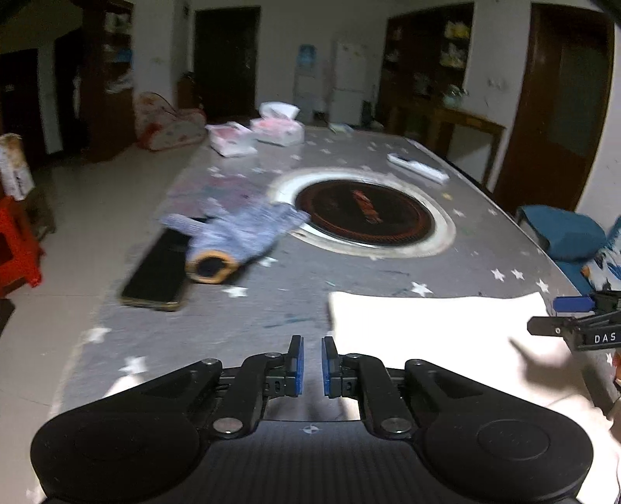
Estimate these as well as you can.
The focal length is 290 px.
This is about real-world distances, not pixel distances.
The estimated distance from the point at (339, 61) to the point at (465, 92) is 7.3 feet.
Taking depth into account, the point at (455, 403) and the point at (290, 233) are 1.1 feet apart.
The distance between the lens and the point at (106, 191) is 6.5 feet.
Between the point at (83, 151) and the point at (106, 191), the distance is 5.5 feet.
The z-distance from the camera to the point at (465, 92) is 6.9 feet.
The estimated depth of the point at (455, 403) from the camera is 0.2 feet.
